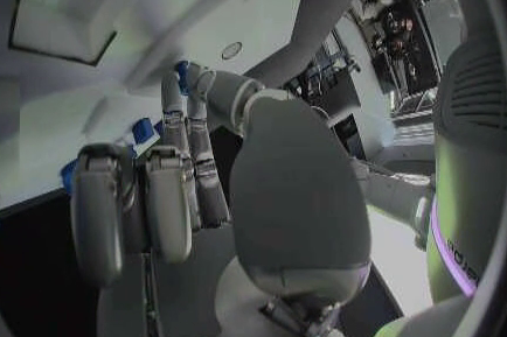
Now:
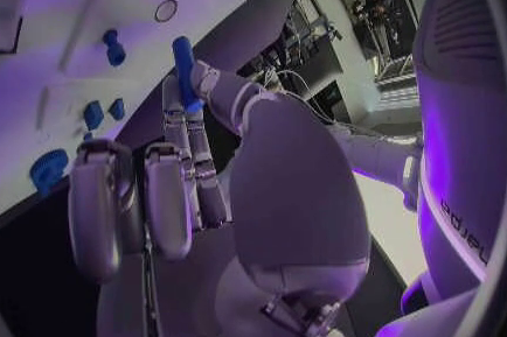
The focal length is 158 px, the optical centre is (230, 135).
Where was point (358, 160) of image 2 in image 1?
[373, 197]
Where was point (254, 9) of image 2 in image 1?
[292, 49]
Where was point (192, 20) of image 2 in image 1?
[245, 58]
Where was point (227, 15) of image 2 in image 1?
[271, 54]
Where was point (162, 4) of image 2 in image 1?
[231, 45]
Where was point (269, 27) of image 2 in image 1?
[299, 62]
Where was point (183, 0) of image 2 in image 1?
[246, 42]
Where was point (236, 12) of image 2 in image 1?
[279, 51]
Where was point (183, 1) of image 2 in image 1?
[245, 43]
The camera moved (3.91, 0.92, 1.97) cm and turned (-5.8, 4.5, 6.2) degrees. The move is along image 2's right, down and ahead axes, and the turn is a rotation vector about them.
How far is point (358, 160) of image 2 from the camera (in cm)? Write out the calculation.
Match in image 1: (373, 197)
Lens distortion: too large to triangulate
Depth by eye ≈ 35.0 cm
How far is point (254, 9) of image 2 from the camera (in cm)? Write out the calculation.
Match in image 1: (292, 49)
Lens distortion: too large to triangulate
Depth by eye ≈ 24.1 cm
